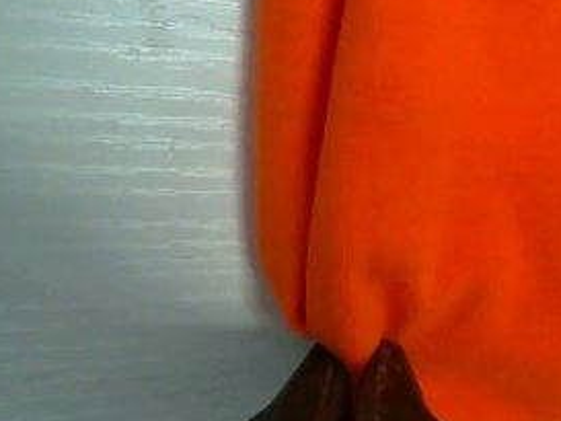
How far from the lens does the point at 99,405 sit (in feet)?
0.452

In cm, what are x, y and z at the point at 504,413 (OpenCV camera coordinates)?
(4.5, 4.1, 15.6)

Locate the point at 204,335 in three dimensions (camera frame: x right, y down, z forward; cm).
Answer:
(-1.3, 2.2, 14.0)

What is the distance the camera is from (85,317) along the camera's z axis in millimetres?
132

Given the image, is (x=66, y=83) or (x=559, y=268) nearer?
(x=66, y=83)

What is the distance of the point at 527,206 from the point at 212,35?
0.062m

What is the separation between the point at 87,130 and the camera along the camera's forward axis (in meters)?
0.122

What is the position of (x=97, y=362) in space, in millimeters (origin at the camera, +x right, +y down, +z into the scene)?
(-29, 25, 135)

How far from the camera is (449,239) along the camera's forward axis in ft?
0.453

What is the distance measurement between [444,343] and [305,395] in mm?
41

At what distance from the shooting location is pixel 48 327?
0.130m

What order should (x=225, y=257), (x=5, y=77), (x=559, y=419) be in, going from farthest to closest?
1. (x=559, y=419)
2. (x=225, y=257)
3. (x=5, y=77)

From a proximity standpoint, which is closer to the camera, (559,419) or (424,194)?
(424,194)

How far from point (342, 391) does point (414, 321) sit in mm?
25

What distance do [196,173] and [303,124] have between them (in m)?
0.018

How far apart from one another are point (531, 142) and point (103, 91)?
0.071 meters

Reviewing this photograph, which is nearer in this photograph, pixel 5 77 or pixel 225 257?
pixel 5 77

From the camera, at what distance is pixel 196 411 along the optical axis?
0.145 m

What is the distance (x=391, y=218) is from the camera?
13.4 centimetres

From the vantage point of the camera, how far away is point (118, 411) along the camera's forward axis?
13.9 centimetres

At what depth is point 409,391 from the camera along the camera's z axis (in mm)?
112

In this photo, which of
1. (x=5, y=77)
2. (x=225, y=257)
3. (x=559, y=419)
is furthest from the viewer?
(x=559, y=419)
